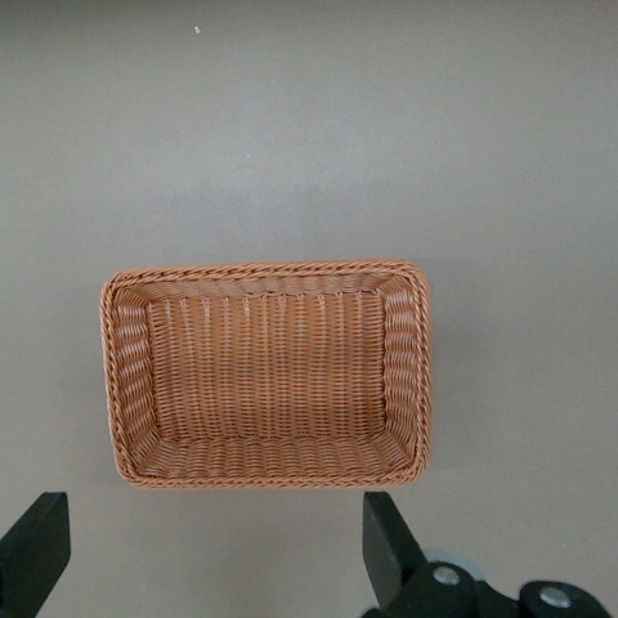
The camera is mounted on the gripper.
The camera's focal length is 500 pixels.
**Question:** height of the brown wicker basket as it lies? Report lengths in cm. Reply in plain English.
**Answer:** It's 6.4 cm tall.

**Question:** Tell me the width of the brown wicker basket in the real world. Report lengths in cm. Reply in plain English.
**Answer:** Something like 23.6 cm.

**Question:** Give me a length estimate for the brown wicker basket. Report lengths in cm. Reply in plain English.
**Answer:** Around 33.7 cm long.

